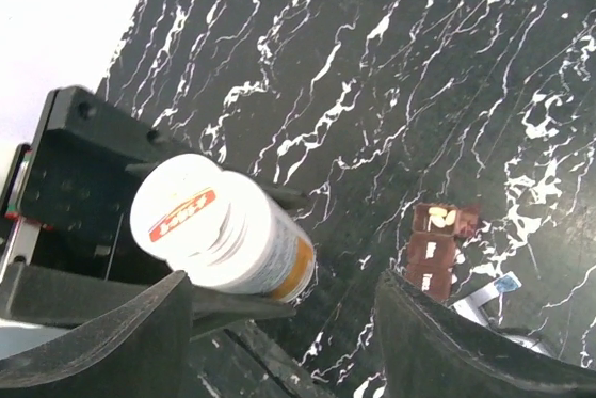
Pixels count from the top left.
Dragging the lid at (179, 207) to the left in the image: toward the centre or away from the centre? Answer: Away from the centre
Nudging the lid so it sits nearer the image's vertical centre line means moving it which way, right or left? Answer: Right
